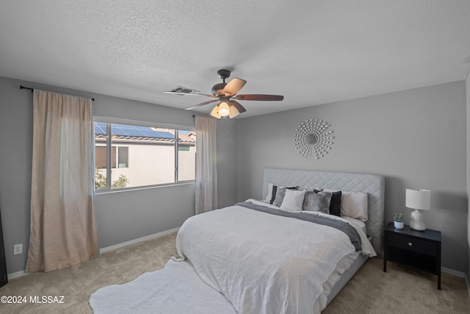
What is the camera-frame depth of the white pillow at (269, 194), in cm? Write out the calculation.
Edge pixels: (271, 183), (267, 202)
Actual span across the line of sight ≈ 38.7 cm
Span in the image = √((271 − 267)² + (202 − 183)²) = 19 px
Focal length ≈ 210 px
Depth = focal length × actual span / span in the image = 210 × 38.7 / 19 = 427.7 cm
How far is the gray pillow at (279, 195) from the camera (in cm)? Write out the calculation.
Edge pixels: (282, 186), (275, 206)
Actual span across the line of sight ≈ 35.8 cm
Span in the image = √((282 − 275)² + (206 − 186)²) = 21 px
Depth = focal length × actual span / span in the image = 210 × 35.8 / 21 = 358.0 cm
